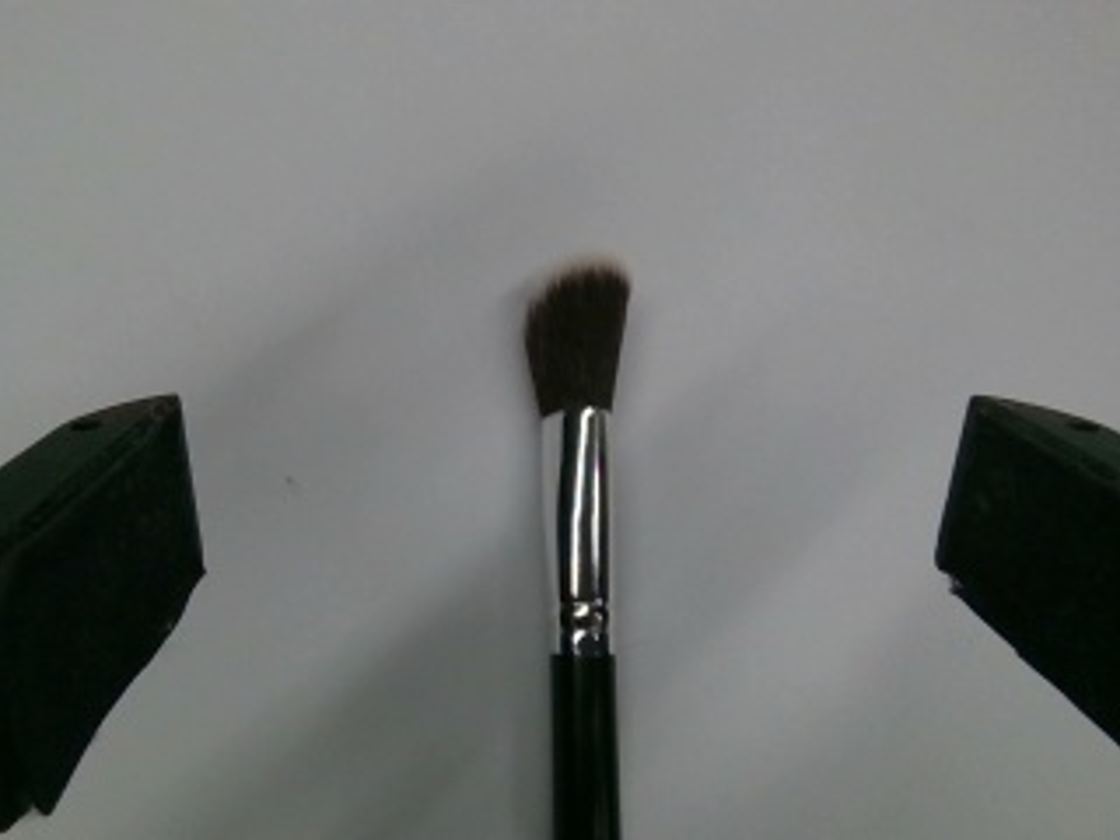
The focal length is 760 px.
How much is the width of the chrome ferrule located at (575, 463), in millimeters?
12 mm
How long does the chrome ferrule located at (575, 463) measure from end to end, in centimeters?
4.7 cm
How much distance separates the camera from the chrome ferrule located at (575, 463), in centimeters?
15.4 cm
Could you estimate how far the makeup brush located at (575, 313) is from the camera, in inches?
6.0 in
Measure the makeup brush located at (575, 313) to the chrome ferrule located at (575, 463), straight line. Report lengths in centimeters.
3.0 cm
